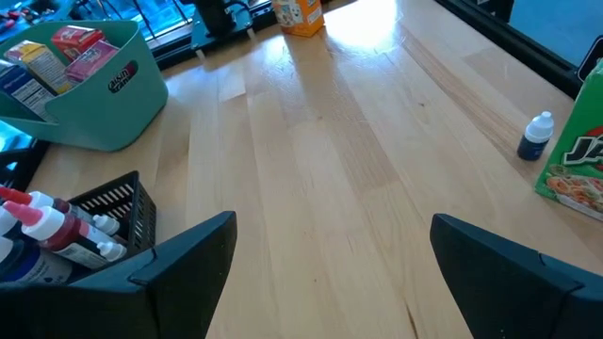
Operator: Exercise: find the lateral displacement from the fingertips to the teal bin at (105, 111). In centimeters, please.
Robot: Close to 29 cm to the left.
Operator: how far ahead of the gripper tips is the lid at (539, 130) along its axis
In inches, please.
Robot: Approximately 6 in.
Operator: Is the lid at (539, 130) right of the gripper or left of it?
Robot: From what I can see, right.
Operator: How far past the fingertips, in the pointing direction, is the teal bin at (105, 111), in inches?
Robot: About 13 in along the axis.
